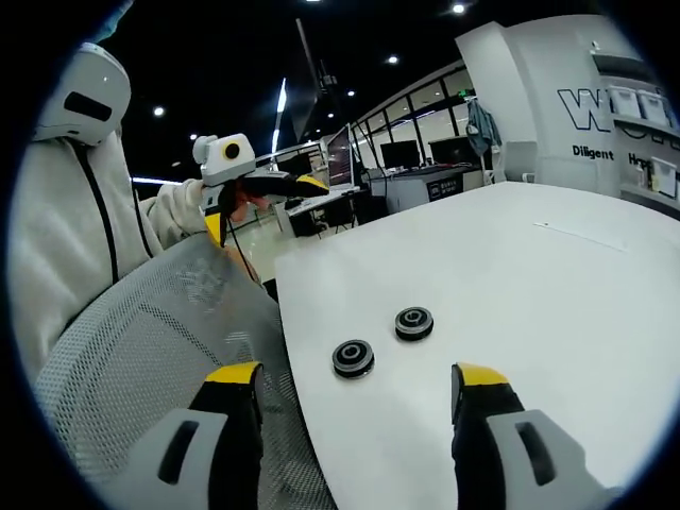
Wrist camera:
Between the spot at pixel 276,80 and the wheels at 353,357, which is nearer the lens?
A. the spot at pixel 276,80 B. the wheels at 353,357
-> B.
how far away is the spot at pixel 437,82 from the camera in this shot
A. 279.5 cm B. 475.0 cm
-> A.
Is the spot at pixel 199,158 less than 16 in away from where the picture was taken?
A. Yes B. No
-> A.
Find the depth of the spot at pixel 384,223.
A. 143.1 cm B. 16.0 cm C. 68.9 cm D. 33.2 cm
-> C.
